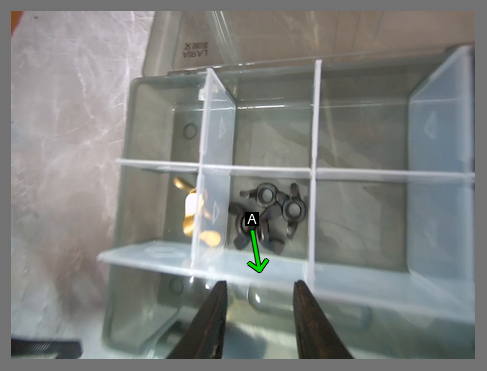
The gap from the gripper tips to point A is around 3.7 cm.
